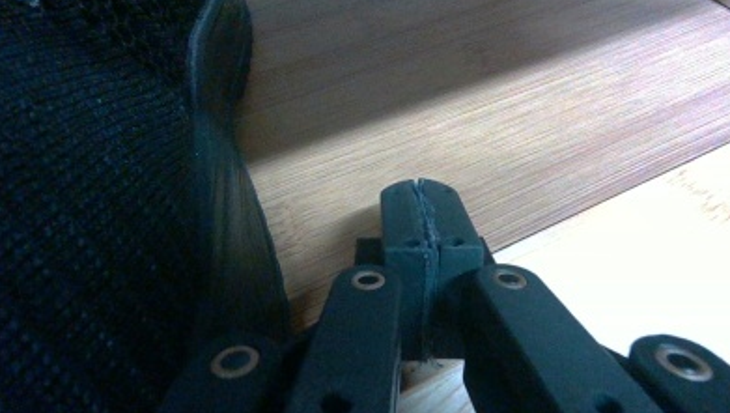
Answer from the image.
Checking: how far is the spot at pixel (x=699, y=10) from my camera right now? 163 mm.
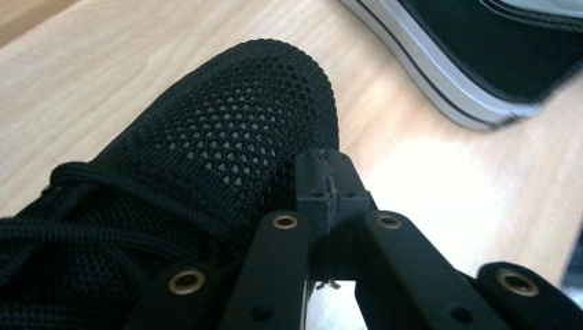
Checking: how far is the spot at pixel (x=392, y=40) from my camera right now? 189 mm.
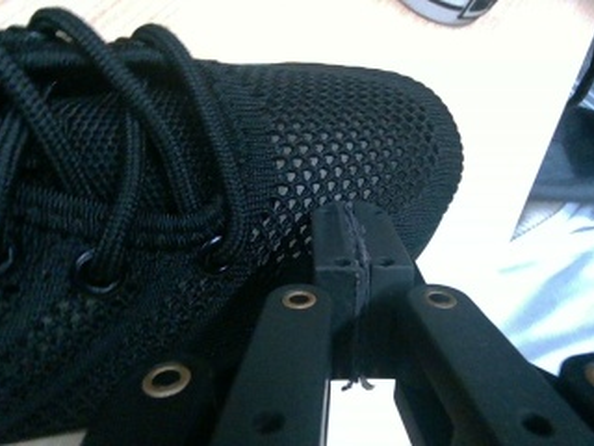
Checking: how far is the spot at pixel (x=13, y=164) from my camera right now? 92 mm.
